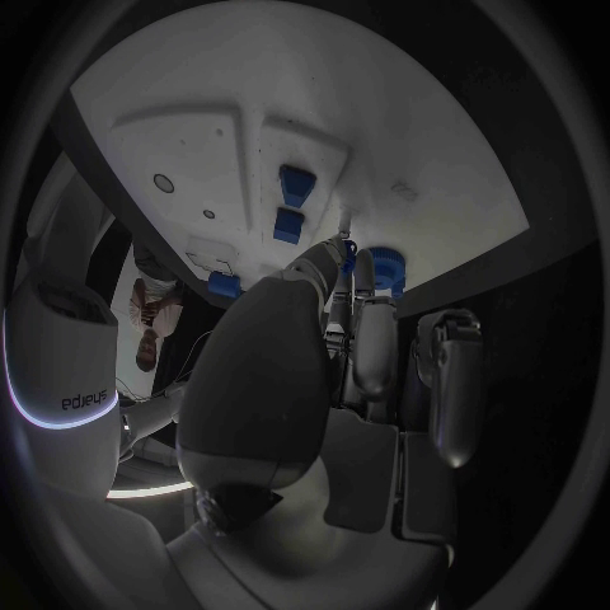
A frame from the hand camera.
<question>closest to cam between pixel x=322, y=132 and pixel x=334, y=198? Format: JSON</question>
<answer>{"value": "pixel x=322, y=132"}</answer>
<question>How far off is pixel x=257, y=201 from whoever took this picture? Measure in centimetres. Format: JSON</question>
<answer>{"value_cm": 13.8}</answer>
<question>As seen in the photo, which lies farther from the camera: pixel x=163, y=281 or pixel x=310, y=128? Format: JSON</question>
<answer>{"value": "pixel x=163, y=281"}</answer>
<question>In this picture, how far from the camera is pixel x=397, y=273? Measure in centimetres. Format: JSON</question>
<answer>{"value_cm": 17.5}</answer>
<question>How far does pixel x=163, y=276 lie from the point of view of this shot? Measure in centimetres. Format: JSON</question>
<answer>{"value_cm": 106.0}</answer>
